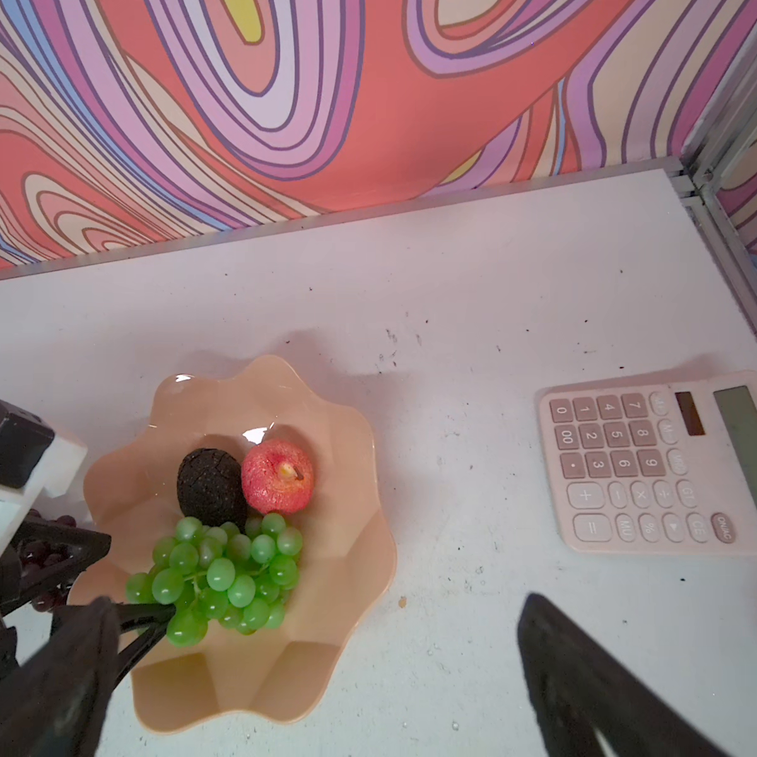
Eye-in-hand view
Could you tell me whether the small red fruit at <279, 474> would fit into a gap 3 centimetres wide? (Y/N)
N

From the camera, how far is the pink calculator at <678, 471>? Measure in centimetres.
32.4

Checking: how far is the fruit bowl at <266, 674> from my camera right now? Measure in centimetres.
30.1

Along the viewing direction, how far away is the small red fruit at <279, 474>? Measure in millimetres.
342

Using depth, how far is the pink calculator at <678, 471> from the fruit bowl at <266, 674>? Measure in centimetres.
33.9

